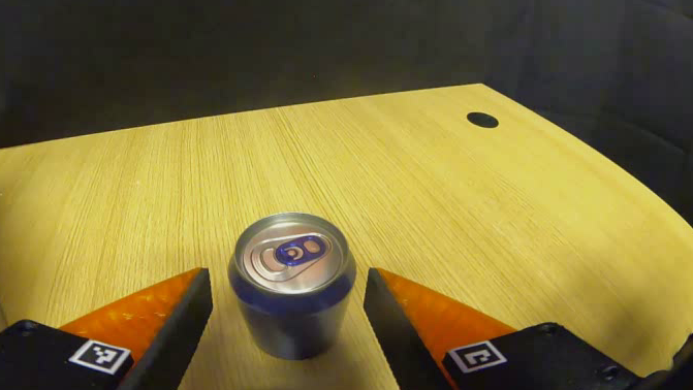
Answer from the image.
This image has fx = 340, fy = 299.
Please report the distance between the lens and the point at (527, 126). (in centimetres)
Depth: 53.4 cm.
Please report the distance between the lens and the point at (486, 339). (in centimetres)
Depth: 9.6 cm.
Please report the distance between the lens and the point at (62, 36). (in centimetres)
Depth: 26.4 cm.
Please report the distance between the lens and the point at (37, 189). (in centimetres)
Depth: 30.8 cm.
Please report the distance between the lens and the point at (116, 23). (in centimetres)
Depth: 29.0 cm.
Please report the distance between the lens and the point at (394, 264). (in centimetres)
Depth: 30.2 cm.
